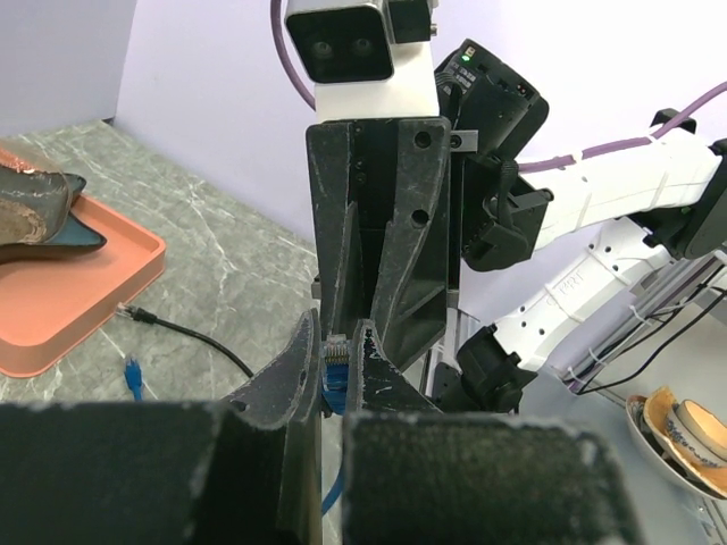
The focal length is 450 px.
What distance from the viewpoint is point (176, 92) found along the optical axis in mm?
786

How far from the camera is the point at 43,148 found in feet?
2.15

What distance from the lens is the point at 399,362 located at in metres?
0.18

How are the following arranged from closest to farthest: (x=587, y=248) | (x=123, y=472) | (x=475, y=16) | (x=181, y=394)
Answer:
(x=123, y=472) → (x=181, y=394) → (x=587, y=248) → (x=475, y=16)

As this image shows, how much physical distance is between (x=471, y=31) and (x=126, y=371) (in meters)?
0.62

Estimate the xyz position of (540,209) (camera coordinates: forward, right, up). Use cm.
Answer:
(31.9, 12.8, 4.7)

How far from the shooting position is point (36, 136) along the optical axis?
0.67 m

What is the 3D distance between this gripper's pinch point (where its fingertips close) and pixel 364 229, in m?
0.08

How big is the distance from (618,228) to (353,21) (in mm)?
404

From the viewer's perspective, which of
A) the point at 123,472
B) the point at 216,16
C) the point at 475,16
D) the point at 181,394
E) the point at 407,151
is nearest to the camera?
the point at 123,472

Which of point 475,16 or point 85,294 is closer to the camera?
point 85,294

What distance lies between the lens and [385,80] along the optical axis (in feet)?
0.67

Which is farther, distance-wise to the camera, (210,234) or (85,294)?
(210,234)

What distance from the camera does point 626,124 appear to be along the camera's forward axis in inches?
25.25

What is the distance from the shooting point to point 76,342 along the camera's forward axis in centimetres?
43.9

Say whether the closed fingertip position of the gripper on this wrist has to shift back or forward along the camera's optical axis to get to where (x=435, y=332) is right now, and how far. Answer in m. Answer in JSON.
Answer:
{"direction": "forward", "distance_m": 0.060}

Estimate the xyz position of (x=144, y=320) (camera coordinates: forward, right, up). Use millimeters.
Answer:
(496, -244, -51)

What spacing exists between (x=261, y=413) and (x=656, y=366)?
0.98 meters

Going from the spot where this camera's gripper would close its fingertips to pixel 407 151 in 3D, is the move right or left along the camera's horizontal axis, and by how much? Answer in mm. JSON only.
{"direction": "right", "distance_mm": 25}

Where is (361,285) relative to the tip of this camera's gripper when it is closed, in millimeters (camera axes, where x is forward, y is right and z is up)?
(63, 6, 13)

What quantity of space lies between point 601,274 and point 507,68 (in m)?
0.31

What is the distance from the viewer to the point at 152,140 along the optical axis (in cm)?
83.5

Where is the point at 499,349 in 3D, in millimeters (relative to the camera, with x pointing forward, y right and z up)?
(528, 163, -88)

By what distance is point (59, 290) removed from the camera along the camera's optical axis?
1.517ft

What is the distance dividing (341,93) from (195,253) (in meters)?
0.49

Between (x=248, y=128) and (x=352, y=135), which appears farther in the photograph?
(x=248, y=128)

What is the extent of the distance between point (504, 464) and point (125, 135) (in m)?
0.92
